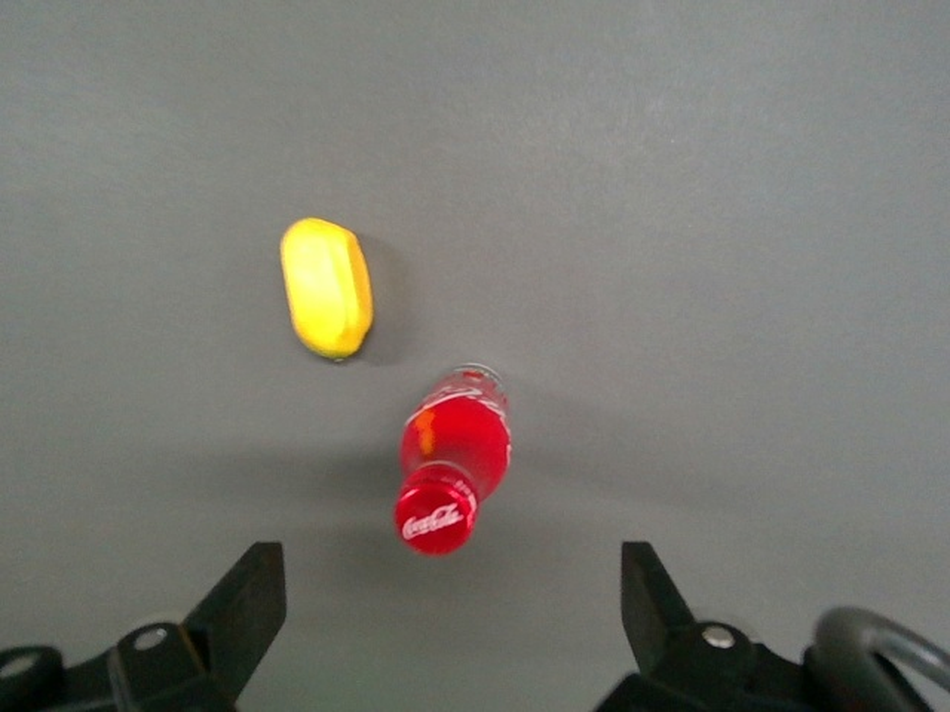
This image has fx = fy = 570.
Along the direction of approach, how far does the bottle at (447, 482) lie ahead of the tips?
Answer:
3.0 cm
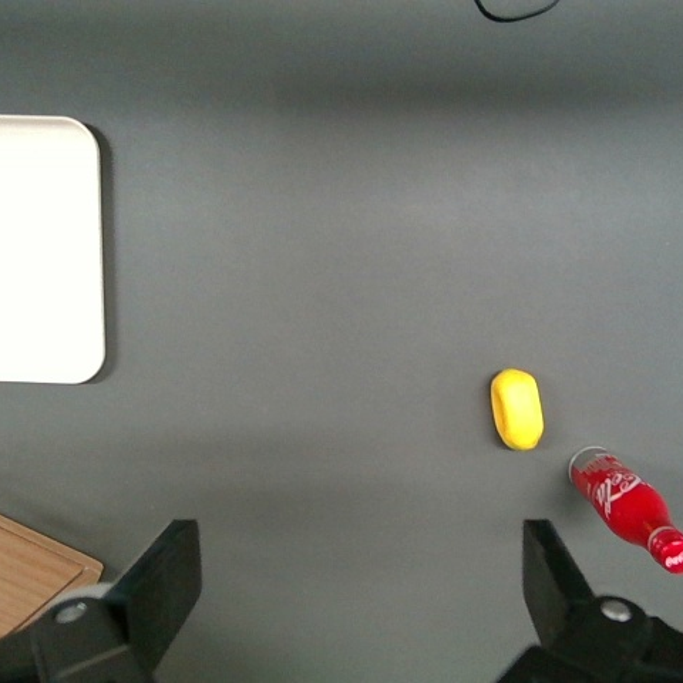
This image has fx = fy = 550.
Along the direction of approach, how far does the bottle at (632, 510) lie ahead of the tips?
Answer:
27.7 cm
